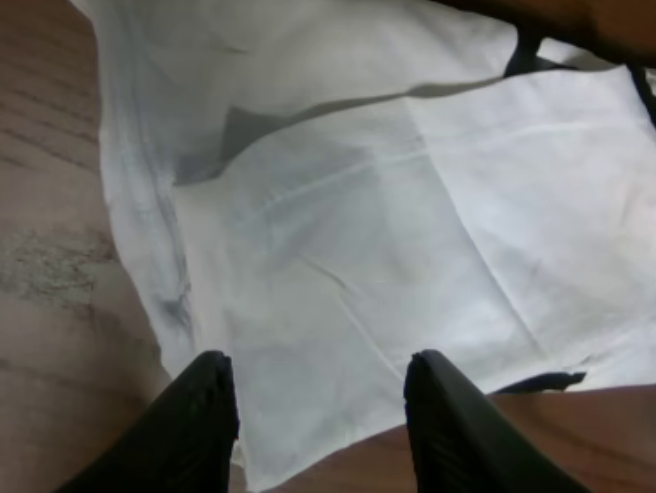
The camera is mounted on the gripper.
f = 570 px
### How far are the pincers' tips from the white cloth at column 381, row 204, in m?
The gap is 0.105 meters.

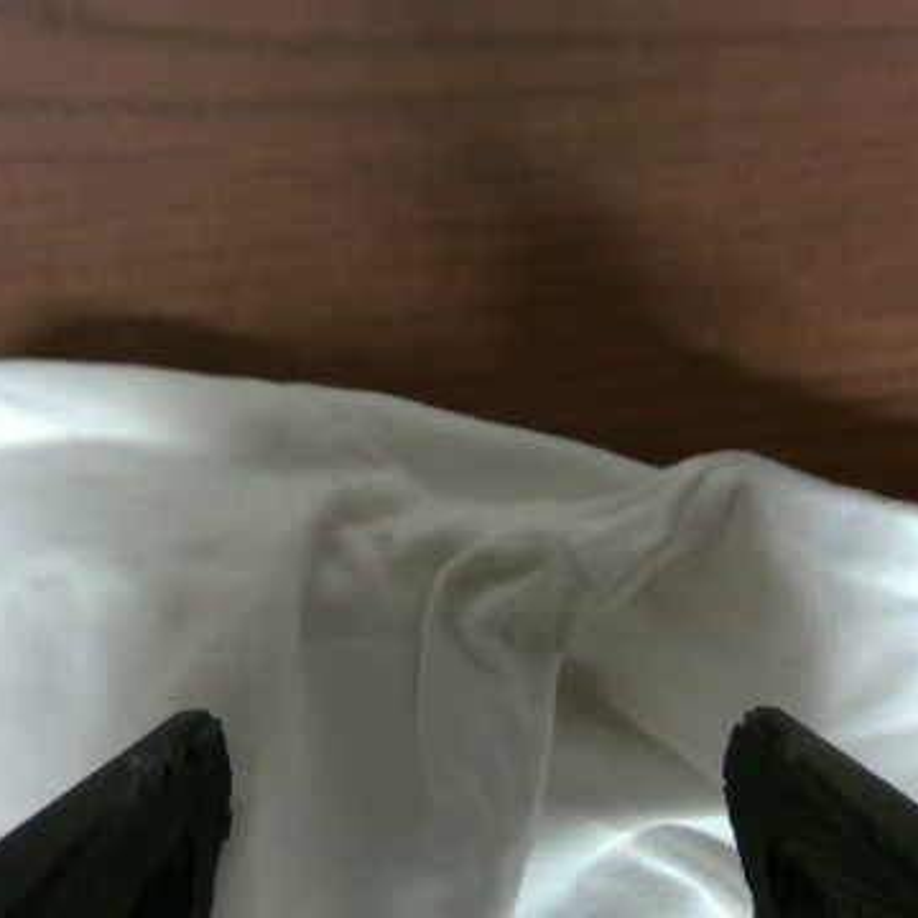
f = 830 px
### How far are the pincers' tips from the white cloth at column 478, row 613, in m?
The gap is 0.045 meters.

